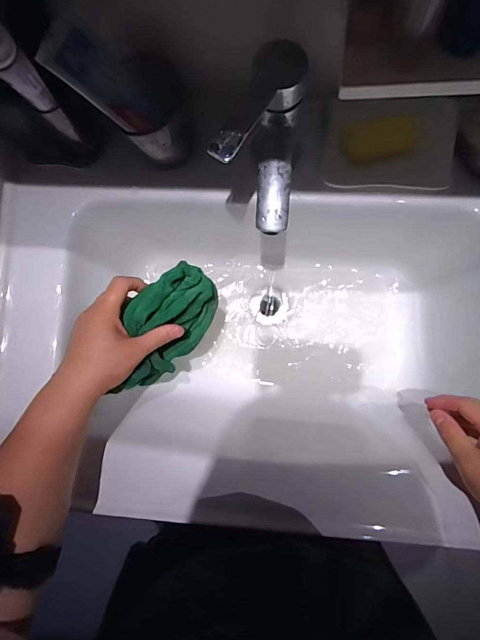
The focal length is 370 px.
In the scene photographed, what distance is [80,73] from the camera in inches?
13.29

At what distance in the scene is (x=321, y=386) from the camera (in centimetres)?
55.8

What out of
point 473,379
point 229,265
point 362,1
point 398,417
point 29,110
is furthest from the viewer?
point 229,265

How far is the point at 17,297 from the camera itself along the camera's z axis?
0.448 m

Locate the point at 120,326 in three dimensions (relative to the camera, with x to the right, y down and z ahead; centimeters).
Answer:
(-11.7, 0.7, 36.5)

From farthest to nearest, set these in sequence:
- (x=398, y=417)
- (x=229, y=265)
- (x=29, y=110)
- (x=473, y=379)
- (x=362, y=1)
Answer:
(x=229, y=265) → (x=398, y=417) → (x=473, y=379) → (x=29, y=110) → (x=362, y=1)

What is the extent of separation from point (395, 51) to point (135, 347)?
0.325m

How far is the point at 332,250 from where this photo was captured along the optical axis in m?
0.580

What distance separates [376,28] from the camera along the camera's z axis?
273 millimetres

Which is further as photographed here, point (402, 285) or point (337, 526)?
point (402, 285)

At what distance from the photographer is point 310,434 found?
469 millimetres

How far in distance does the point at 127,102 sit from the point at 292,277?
0.341 meters

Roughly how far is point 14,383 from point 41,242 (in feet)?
0.581

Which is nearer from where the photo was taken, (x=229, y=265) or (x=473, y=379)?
(x=473, y=379)

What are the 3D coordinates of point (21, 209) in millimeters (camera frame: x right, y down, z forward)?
(-266, -134, 453)

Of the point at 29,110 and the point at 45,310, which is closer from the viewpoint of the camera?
the point at 29,110

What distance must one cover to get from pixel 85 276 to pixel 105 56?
24.2 cm

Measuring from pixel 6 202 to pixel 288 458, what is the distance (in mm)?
454

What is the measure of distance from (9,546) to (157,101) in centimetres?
41.4

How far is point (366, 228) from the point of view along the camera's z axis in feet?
1.794

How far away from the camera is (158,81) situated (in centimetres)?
36.7

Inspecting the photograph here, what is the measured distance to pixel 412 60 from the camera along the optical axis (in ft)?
0.934

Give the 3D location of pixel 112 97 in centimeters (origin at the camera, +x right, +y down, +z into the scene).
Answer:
(-12.3, -21.3, 36.1)
